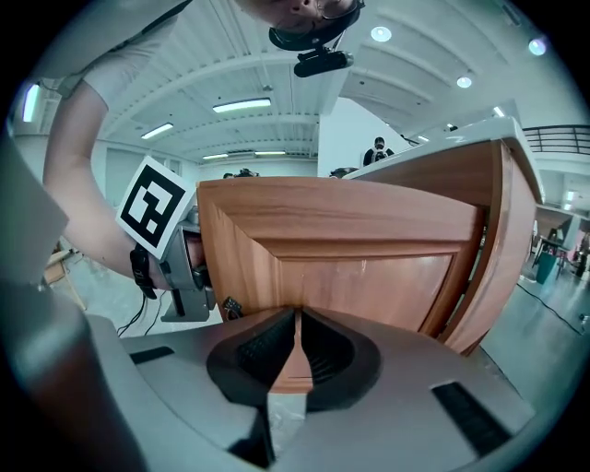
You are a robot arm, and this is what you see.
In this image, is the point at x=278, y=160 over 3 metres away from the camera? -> Yes.
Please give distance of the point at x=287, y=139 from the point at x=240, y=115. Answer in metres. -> 2.01
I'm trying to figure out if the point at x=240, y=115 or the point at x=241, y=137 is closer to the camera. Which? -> point at x=240, y=115
